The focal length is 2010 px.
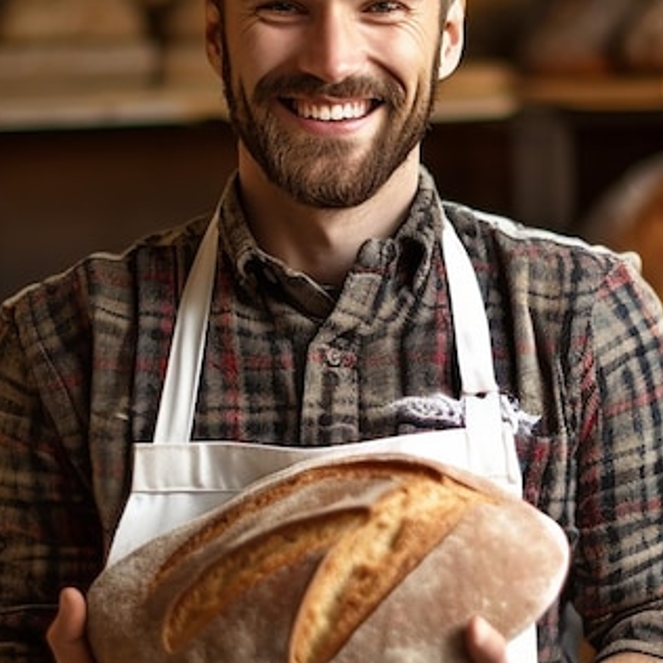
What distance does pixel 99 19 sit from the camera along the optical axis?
3337mm

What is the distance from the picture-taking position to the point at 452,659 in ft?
4.80

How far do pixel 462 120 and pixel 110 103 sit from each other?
57 cm

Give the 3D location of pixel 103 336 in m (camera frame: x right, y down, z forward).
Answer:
(-0.19, 0.00, 1.73)

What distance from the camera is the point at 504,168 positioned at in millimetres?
3648

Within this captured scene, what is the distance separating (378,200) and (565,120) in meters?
1.66

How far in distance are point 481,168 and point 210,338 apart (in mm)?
1966

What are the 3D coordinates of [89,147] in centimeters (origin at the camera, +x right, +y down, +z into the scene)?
(-44, -33, 367)

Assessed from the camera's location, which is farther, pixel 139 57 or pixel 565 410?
pixel 139 57

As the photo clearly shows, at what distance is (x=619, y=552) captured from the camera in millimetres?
1729

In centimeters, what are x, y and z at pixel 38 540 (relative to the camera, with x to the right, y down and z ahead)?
(-25, 18, 174)

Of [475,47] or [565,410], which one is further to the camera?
[475,47]

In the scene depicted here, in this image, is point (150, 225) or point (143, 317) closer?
point (143, 317)

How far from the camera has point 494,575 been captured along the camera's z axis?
1503 mm

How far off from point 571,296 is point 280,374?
0.86 feet

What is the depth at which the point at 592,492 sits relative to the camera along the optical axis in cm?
174

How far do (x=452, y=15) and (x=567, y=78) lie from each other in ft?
5.21

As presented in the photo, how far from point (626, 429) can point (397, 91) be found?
35 centimetres

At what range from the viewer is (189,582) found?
5.06 ft

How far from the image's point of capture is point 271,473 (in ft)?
5.53

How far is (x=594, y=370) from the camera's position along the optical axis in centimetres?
173
